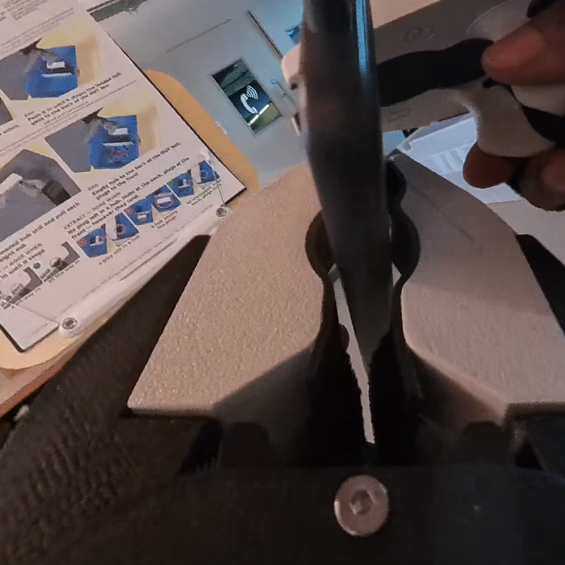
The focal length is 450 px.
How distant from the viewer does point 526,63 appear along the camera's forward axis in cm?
9.2

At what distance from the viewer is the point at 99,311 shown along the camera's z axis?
545 mm

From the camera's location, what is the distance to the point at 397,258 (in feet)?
0.33

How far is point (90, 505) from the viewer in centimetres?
6.5

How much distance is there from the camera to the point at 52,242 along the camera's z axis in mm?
555

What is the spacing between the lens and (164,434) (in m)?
0.07

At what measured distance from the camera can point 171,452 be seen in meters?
0.07
